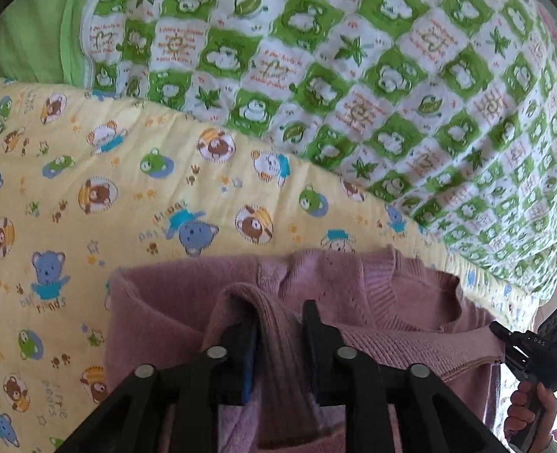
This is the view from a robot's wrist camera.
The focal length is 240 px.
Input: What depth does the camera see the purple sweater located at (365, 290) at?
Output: approximately 0.177 m
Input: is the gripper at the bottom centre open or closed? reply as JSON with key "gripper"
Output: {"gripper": "open"}
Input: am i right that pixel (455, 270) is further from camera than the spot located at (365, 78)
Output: yes
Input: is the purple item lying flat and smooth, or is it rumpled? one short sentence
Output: It is rumpled, with raised folds.
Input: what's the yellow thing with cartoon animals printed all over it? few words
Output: a printed fabric sheet
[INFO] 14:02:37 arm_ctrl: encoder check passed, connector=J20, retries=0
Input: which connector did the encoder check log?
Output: J20
